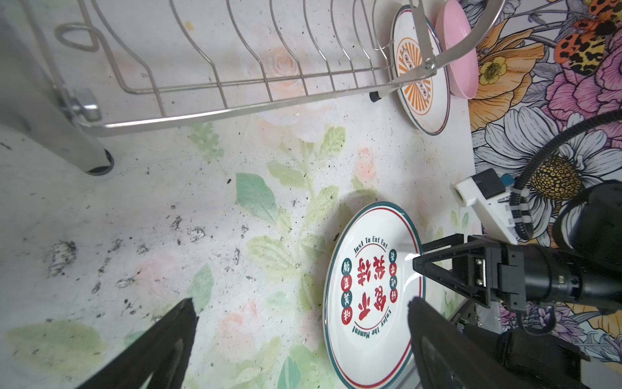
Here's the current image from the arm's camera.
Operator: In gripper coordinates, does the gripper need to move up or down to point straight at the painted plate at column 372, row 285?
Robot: Shift down.
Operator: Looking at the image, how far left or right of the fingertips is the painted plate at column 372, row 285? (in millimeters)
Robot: Roughly 91 millimeters right.
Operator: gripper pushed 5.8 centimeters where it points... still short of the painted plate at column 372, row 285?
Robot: Yes.
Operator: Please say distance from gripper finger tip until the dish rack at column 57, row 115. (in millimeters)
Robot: roughly 103 millimeters
